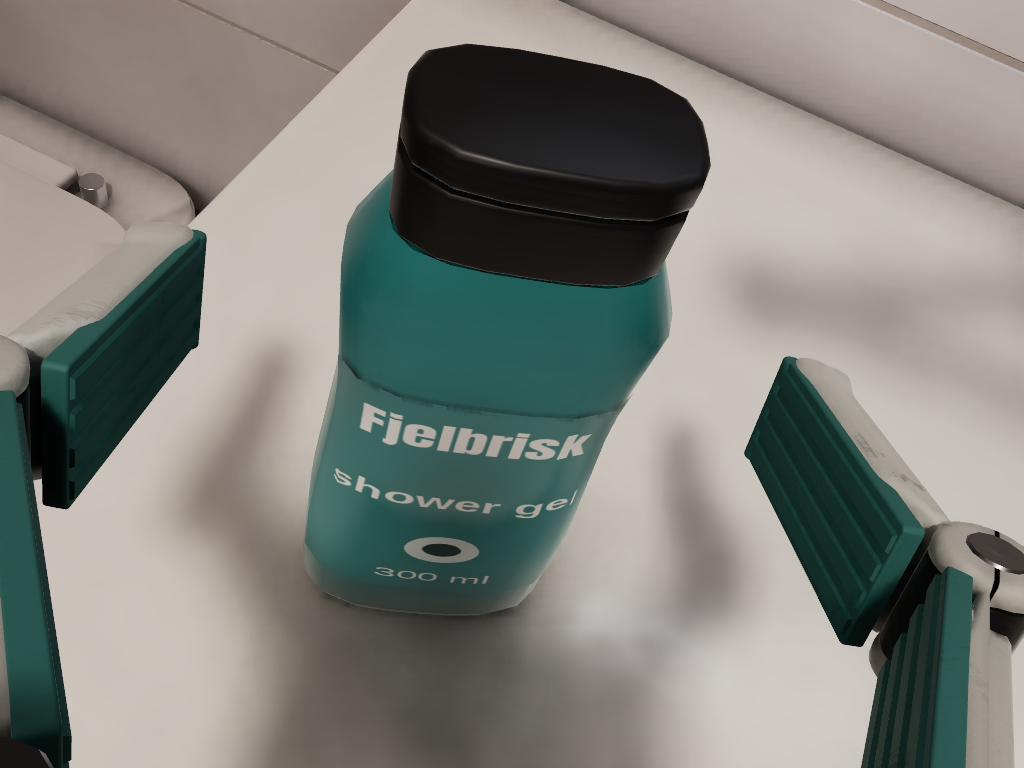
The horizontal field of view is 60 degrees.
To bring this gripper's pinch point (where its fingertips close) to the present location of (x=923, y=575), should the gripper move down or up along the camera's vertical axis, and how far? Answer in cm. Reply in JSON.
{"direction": "down", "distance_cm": 3.1}

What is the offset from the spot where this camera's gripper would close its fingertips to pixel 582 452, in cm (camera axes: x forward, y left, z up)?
(1.2, -1.8, -1.7)

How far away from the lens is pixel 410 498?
19.3 cm

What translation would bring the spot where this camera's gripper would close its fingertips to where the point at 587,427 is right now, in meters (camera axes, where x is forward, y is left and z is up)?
(0.002, -0.018, -0.011)

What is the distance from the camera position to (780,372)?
181mm

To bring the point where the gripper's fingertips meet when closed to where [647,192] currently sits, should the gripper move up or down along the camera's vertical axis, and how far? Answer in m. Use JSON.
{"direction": "up", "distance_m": 0.025}

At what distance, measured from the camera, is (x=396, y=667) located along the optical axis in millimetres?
240

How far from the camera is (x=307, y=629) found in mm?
241

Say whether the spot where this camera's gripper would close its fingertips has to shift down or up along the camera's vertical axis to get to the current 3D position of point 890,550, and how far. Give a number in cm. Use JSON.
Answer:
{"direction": "down", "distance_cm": 2.8}

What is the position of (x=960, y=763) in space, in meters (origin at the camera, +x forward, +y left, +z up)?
(0.091, -0.046, -0.039)

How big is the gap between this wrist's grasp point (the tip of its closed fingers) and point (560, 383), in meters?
0.018

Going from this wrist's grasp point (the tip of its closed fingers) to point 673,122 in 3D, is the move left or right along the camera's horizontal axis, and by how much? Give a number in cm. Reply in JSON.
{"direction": "right", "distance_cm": 2.8}

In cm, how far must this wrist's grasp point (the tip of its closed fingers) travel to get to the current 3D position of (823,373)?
6.4

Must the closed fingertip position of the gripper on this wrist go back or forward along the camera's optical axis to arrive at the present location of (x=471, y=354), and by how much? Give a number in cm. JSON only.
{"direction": "back", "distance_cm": 2.1}

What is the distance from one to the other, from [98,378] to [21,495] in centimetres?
3.8

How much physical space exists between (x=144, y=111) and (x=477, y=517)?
0.815m

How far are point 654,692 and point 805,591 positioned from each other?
6.4cm

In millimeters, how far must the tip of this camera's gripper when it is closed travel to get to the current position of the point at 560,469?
29

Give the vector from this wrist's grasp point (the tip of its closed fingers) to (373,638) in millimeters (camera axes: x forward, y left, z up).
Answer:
(71, 34, -72)

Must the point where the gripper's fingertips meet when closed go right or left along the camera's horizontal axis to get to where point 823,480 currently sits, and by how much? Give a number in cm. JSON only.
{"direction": "right", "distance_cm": 5.8}
